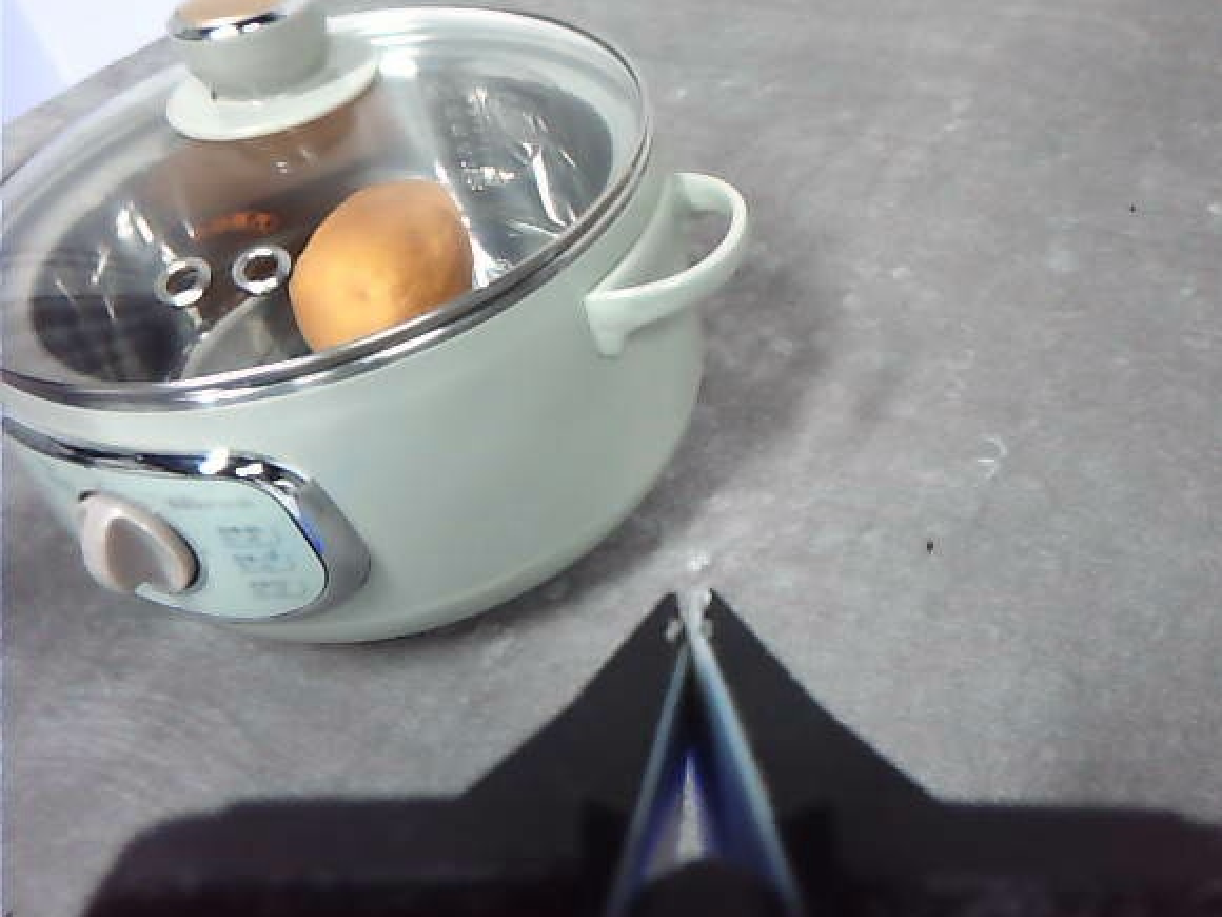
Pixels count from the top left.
the knob at <133, 551> width estimate	1.2 inches
range the pot side handle at <620, 308> to the knob at <133, 551>	6.3 inches
